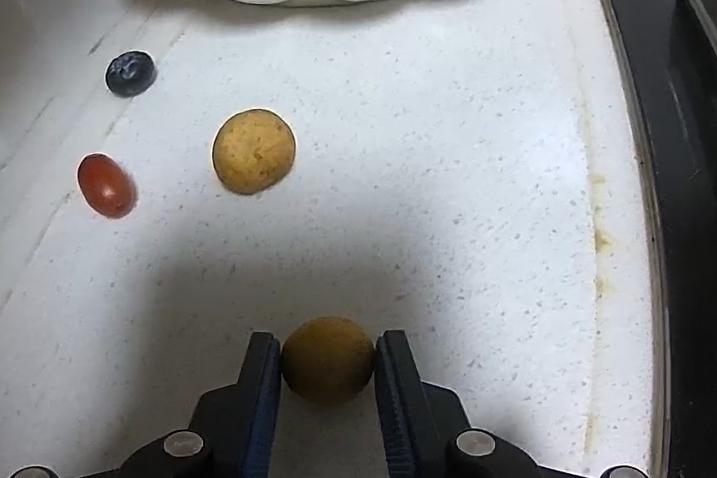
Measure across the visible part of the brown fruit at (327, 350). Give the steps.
Actual size ≈ 2.1 cm
Edge pixels: (327, 316), (327, 405)
Apparent size = 405 − 316 = 89 px
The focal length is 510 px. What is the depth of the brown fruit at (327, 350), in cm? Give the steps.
Depth = focal length × actual size ÷ apparent size = 510 × 2.1 ÷ 89 = 12.0 cm
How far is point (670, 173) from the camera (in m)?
0.152
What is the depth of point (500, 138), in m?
0.174
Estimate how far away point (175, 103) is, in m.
0.203
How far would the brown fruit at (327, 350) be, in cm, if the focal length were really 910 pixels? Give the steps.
Depth = focal length × actual size ÷ apparent size = 910 × 2.1 ÷ 89 = 21.5 cm
